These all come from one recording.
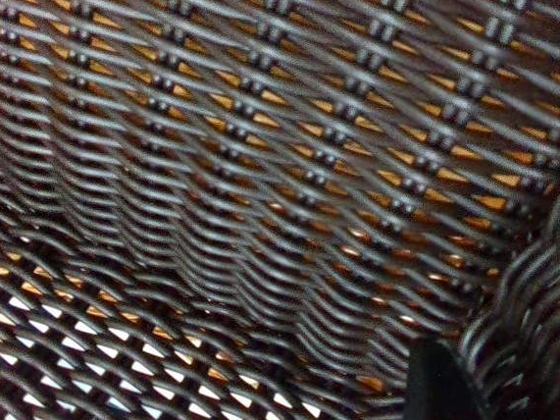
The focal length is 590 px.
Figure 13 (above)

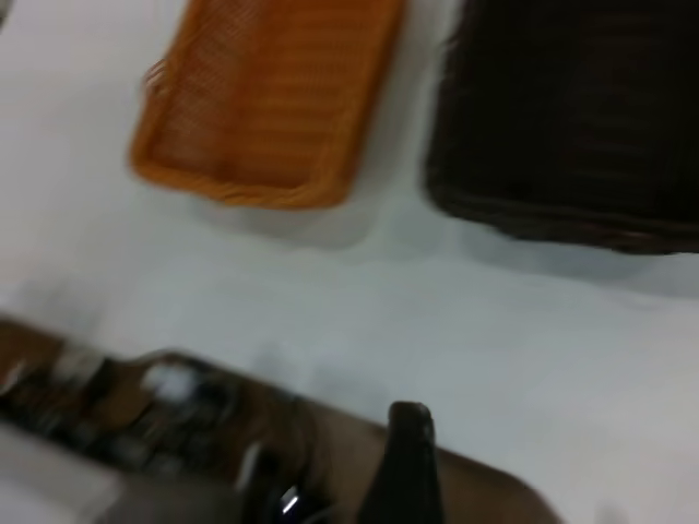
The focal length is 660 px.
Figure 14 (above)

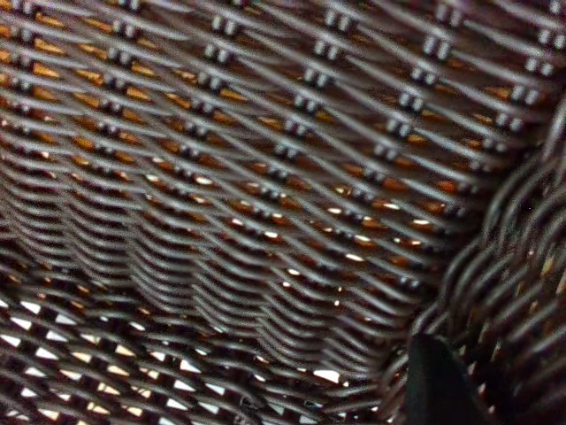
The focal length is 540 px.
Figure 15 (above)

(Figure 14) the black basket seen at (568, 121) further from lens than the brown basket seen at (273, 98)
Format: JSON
{"estimate": false}
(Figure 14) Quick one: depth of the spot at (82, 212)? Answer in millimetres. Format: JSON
{"estimate_mm": 682}
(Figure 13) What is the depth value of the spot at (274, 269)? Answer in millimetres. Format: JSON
{"estimate_mm": 191}
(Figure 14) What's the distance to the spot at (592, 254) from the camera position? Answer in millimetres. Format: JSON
{"estimate_mm": 462}
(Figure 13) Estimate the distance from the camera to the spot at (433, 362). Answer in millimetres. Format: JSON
{"estimate_mm": 110}
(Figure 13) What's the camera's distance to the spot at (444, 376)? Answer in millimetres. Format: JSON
{"estimate_mm": 104}
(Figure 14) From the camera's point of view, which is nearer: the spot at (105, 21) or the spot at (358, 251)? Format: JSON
{"estimate": "spot at (358, 251)"}
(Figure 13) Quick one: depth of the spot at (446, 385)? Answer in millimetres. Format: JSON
{"estimate_mm": 102}
